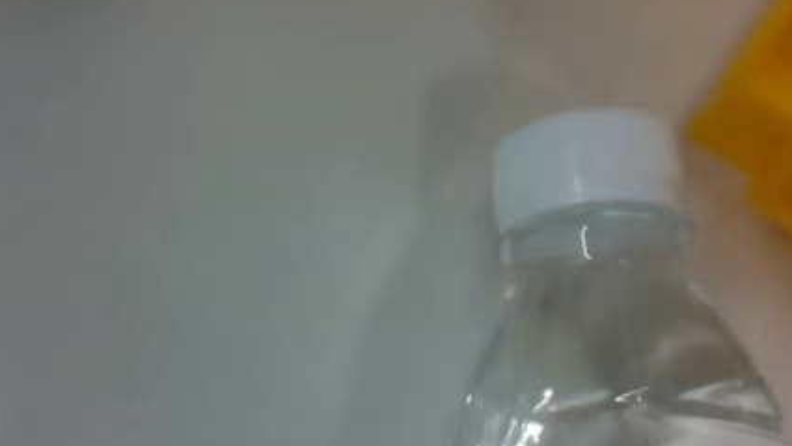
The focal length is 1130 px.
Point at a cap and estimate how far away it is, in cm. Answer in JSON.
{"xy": [625, 172], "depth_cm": 19.1}
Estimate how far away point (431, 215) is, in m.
0.217
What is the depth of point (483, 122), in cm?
22.2
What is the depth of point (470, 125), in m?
0.221
